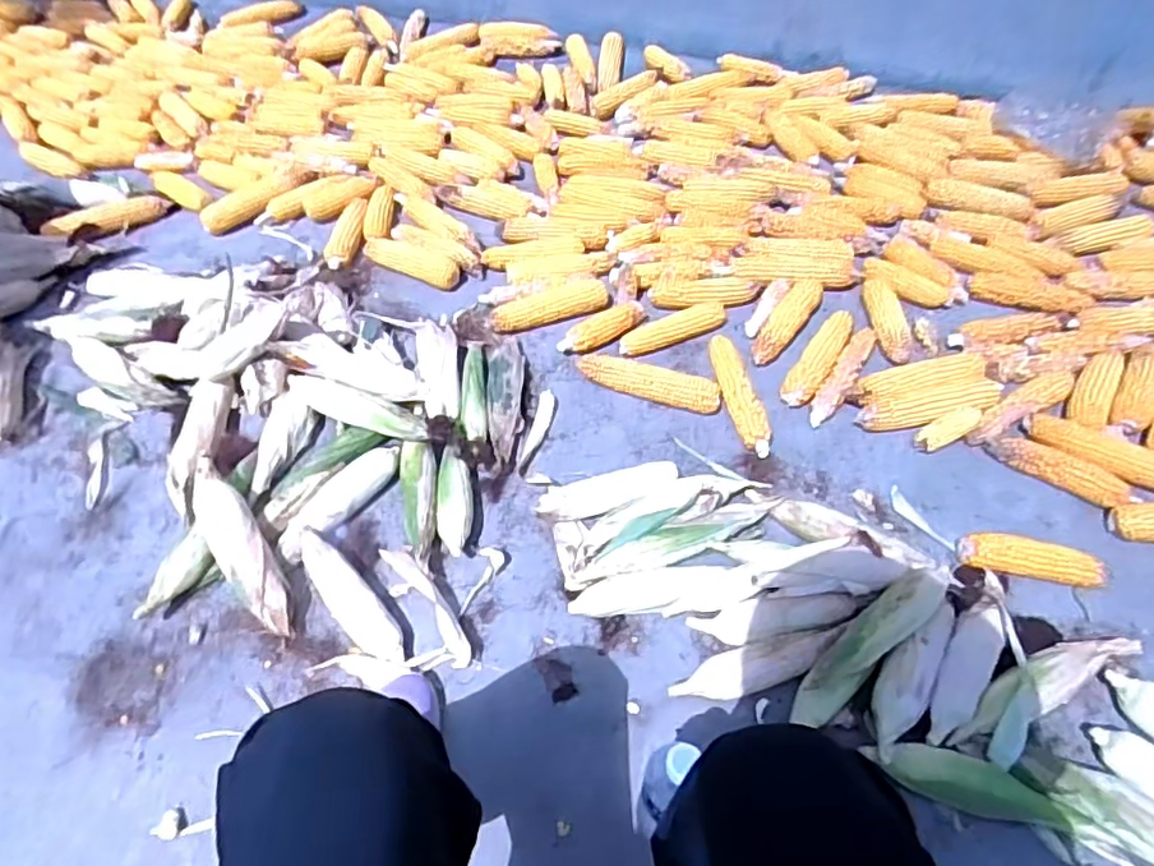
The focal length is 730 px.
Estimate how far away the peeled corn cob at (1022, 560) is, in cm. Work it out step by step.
Edges: (957, 545), (1107, 574)
True span ≈ 19.5 cm
Apparent span = √((1107 - 957)² + (574 - 545)²) = 153 px
Depth = focal length × true span / apparent span = 730 × 19.5 / 153 = 93.0 cm
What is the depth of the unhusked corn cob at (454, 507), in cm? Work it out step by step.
Edges: (454, 444), (454, 556)
True span ≈ 15.7 cm
Apparent span = 556 - 444 = 112 px
Depth = focal length × true span / apparent span = 730 × 15.7 / 112 = 102.3 cm
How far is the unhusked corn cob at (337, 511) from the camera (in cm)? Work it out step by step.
Edges: (279, 549), (399, 449)
True span ≈ 21.6 cm
Apparent span = √((399 - 279)² + (549 - 449)²) = 156 px
Depth = focal length × true span / apparent span = 730 × 21.6 / 156 = 101.1 cm
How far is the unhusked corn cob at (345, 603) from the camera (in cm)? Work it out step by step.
Edges: (300, 533), (403, 661)
True span ≈ 20.8 cm
Apparent span = √((403 - 300)² + (661 - 533)²) = 164 px
Depth = focal length × true span / apparent span = 730 × 20.8 / 164 = 92.6 cm
